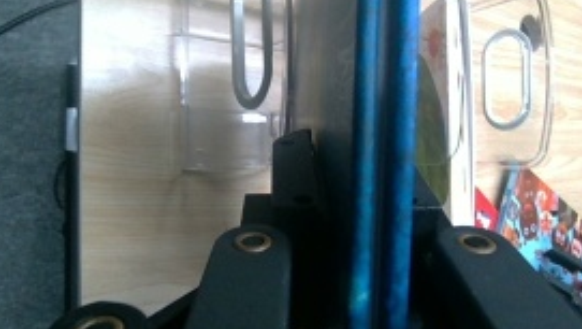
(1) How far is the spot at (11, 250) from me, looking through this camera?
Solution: 32.8 in
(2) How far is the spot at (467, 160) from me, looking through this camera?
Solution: 13.1 in
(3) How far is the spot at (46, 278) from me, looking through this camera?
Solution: 34.0 in
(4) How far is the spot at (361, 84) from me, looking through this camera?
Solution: 2.6 in
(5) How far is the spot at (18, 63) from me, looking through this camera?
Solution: 33.4 in
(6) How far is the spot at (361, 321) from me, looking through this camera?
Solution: 2.6 in
